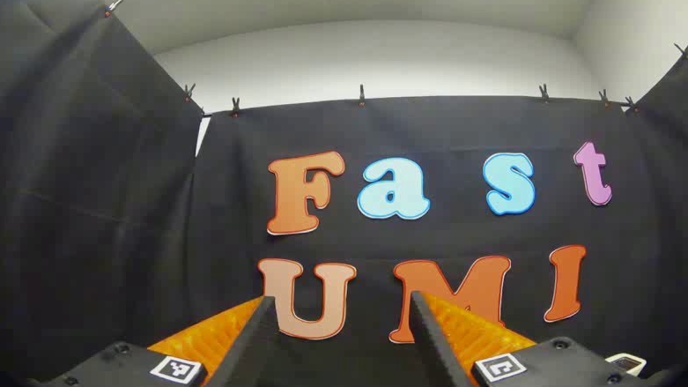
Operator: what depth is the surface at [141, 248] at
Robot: about 627 mm
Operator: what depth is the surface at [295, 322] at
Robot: about 711 mm
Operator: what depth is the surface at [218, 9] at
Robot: about 1790 mm
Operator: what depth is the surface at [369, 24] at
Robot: about 1992 mm
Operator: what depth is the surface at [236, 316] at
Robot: about 118 mm
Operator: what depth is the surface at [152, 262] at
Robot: about 659 mm
